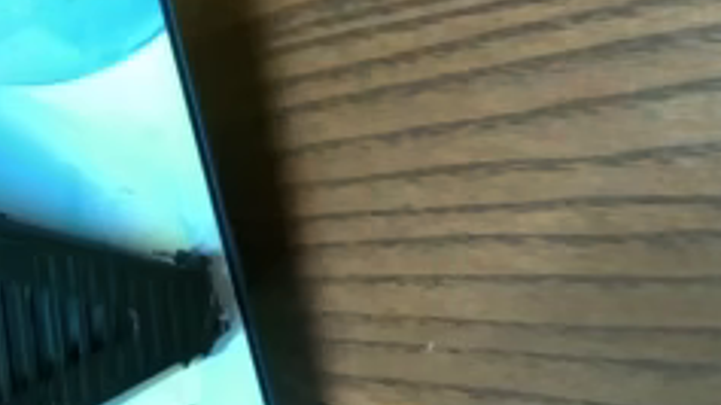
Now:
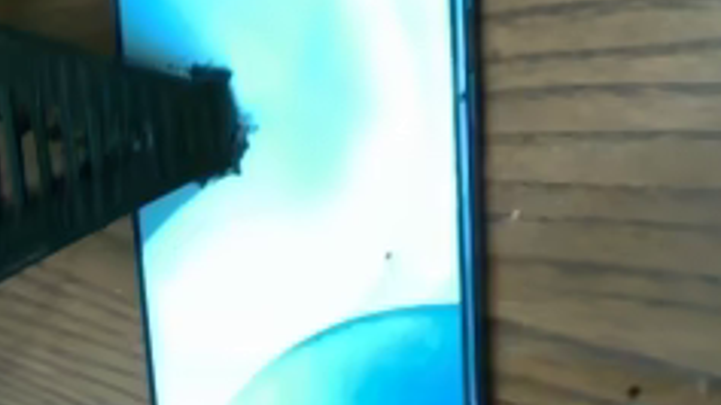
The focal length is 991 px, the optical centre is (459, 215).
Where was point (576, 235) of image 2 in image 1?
[481, 365]
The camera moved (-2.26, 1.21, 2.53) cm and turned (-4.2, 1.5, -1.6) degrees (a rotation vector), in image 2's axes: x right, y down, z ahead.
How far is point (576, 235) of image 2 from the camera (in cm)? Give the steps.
Same point in image 1: (481, 365)
Lens distortion: small
Without the rotation = (481, 365) rotated by (4.2, -1.5, 1.6) degrees = (452, 292)
Shift in x = 452 - 576 = -124 px
Pixels from centre = 452 - 459 = -7 px
Depth = (focal length * move right - pixels from centre * move ahead) / shift = (991 * (-2.26) - (-7) * 2.53) / (-124) = (-2239.66 - (-17.71)) / (-124) = -2221.95 / (-124) = 17.9 cm
